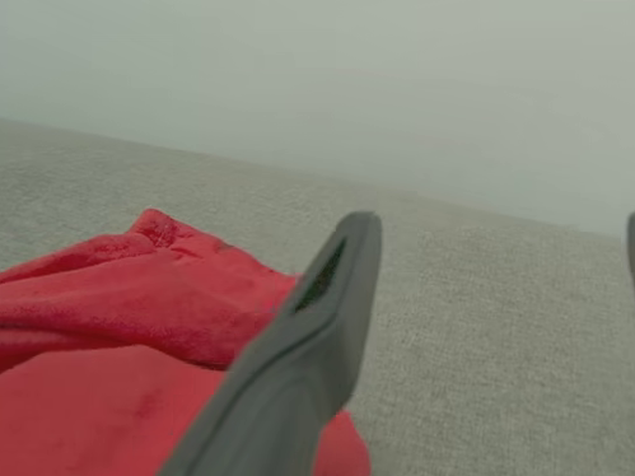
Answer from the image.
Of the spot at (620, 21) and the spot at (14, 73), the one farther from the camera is the spot at (14, 73).
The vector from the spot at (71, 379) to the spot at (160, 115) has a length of 22.3 inches.
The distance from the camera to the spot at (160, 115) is 29.1 inches.
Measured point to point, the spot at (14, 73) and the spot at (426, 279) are 24.5 inches apart.
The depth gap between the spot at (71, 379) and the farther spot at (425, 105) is 15.7 inches.
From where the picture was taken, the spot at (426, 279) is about 14.1 inches away.
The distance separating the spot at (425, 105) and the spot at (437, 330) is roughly 13.7 inches.
